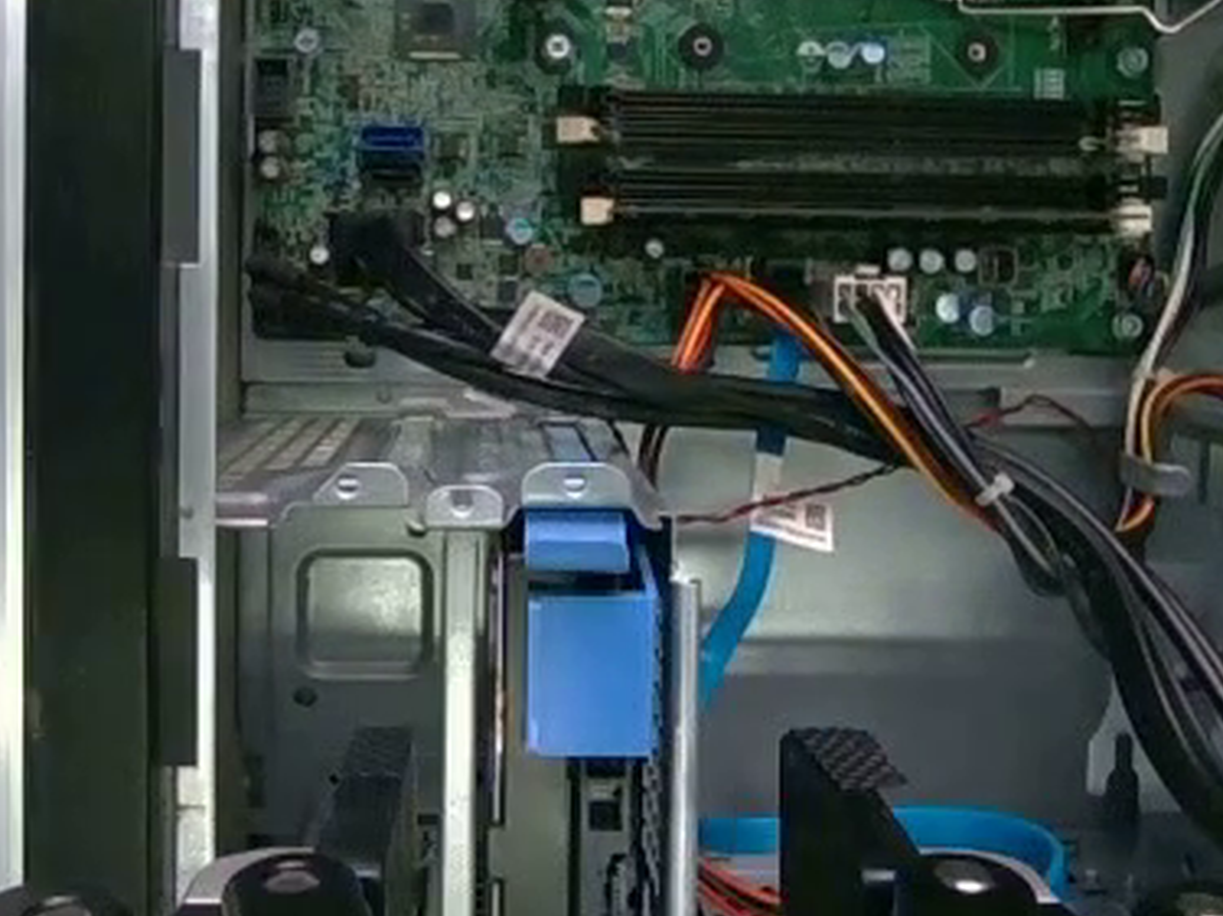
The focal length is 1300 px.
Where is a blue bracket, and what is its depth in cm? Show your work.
Pixel: (588, 679)
Endpoints: (593, 510), (593, 754)
Span in the image = 754 - 510 = 244 px
Actual span ≈ 4.0 cm
Distance from the camera = focal length * actual span / span in the image = 1300 * 4.0 / 244 = 21.3 cm
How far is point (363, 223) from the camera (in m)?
0.304
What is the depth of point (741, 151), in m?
0.342
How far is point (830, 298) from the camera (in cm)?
32.9
